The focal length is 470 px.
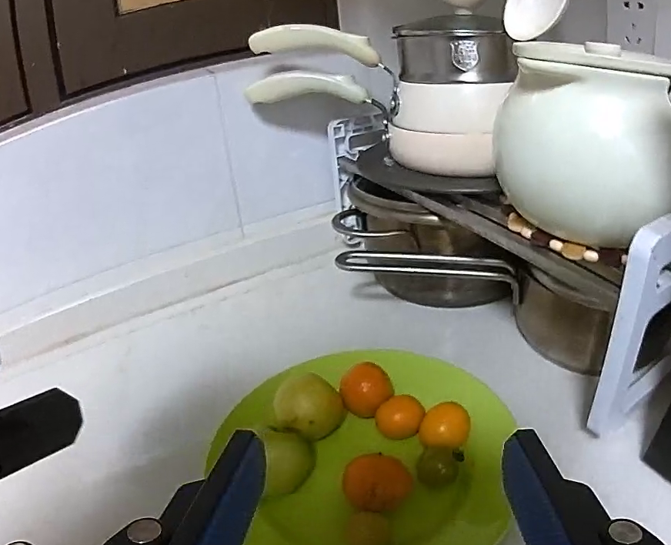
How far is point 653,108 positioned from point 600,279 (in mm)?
111

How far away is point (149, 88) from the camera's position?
456mm

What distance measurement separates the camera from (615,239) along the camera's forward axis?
0.262 meters

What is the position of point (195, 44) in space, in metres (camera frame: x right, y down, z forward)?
(-0.174, -0.275, 0.509)

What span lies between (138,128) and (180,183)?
0.266ft

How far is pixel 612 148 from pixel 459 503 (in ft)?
0.772

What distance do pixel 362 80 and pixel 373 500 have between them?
1.530ft

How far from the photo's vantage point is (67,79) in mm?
457

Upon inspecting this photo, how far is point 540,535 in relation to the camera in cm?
7.8

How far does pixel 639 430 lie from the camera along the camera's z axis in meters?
0.293

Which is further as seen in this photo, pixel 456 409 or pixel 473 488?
pixel 456 409

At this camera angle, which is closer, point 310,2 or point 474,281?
point 474,281

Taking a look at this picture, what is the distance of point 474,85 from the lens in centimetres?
37.7

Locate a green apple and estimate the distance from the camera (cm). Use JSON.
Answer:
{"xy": [289, 462], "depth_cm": 27.8}

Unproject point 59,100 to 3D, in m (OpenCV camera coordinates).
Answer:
(-0.327, -0.206, 0.465)

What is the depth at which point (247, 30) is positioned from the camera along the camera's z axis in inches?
20.71

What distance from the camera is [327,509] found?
28.0 centimetres

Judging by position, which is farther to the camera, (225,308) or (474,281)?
(225,308)
